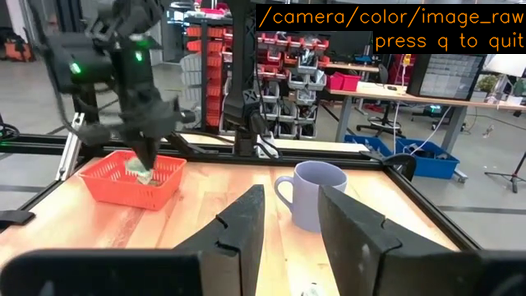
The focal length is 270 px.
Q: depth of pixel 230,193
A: About 536 mm
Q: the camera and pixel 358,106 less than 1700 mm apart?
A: No
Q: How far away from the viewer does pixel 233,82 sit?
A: About 586 mm
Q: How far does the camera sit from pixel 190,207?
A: About 483 mm
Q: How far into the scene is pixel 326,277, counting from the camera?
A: About 368 mm
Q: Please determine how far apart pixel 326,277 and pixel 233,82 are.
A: About 420 mm
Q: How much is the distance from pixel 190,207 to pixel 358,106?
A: About 4240 mm
